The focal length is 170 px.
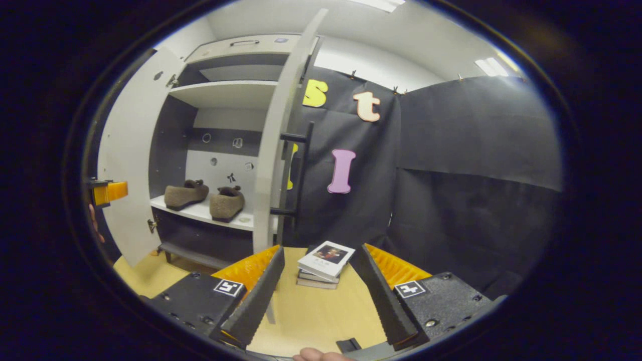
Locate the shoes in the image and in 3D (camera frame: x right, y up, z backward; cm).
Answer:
(186,194), at (-44.0, -3.8, -37.7)

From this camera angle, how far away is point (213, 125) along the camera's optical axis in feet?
1.864

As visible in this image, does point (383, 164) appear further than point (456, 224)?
Yes

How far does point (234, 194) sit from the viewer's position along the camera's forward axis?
1.541 feet

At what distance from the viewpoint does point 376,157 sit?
3.504ft

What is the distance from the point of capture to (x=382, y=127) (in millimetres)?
1033

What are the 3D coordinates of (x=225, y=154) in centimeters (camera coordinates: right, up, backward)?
(-43.3, 15.0, -60.6)

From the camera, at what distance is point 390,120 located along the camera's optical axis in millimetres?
1026

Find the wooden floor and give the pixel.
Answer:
(321, 316)

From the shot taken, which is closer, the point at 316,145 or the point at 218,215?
the point at 218,215

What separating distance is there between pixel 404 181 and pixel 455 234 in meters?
0.553

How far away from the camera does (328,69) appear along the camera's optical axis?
91.6 centimetres

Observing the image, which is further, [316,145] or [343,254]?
[316,145]

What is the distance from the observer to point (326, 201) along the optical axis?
42.48 inches

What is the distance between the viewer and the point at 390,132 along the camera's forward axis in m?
1.043

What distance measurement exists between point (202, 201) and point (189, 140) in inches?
14.70

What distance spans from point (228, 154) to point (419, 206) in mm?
1105

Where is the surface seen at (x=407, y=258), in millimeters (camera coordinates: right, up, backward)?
(601, -600, -909)

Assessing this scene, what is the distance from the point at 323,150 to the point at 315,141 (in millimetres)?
82
